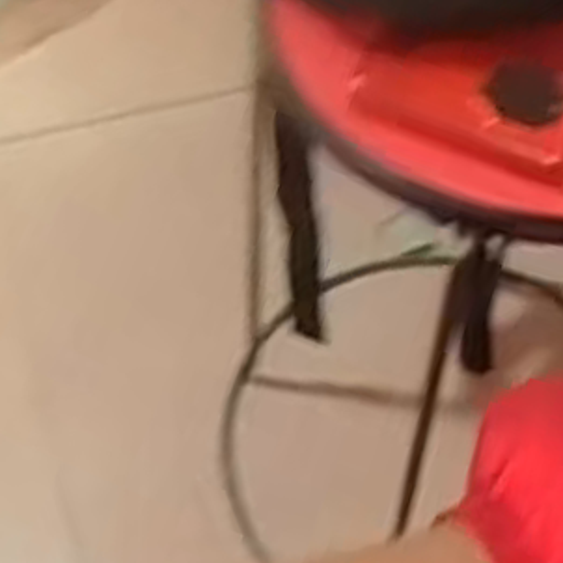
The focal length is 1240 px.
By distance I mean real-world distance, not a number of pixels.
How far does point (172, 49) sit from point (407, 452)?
0.47 m

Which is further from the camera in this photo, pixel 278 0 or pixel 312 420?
pixel 312 420

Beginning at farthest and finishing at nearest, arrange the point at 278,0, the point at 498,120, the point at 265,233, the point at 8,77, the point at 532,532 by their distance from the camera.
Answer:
the point at 8,77 → the point at 265,233 → the point at 278,0 → the point at 498,120 → the point at 532,532

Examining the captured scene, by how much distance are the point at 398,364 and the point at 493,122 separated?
19.07 inches

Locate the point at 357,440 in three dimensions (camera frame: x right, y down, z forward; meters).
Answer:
(0.065, 0.136, 1.075)

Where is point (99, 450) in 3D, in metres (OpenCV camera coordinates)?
(-0.155, 0.144, 1.097)

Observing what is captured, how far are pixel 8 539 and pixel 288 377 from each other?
28.2cm

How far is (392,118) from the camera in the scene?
570 mm

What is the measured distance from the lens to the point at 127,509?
108.8 cm

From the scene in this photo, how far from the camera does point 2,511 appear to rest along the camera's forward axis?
3.590 feet

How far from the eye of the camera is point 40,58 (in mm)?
1302

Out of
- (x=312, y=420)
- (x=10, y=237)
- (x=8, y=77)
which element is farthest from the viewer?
(x=8, y=77)

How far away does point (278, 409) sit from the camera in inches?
41.67

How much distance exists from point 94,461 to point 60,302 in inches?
6.01

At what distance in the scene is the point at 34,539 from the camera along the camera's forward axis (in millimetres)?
1096

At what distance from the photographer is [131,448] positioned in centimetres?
109.8

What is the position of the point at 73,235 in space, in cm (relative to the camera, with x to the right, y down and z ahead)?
(-19.3, -4.3, 117.9)

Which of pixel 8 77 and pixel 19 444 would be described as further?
pixel 8 77

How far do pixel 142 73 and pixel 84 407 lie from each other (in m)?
0.35

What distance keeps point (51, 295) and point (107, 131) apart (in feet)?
0.62

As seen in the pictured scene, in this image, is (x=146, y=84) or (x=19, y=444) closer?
(x=19, y=444)

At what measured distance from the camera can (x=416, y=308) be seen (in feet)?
3.29

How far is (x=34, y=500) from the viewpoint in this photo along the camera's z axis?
3.579 ft
